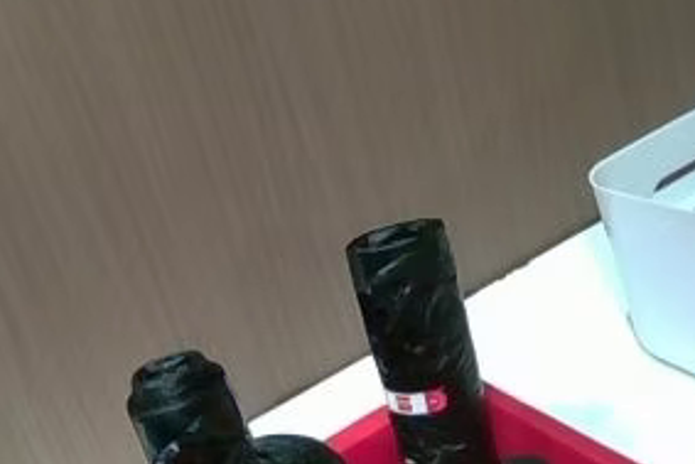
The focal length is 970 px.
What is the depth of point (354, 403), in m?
0.62
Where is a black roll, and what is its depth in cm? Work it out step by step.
Location: (399, 261)
Edges: (390, 411), (483, 387)
Apparent size = √((483 − 390)² + (411 − 387)²) = 96 px
Real size ≈ 4.4 cm
Depth = focal length × real size / apparent size = 970 × 4.4 / 96 = 44.5 cm
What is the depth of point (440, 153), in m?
0.67
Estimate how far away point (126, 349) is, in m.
0.59
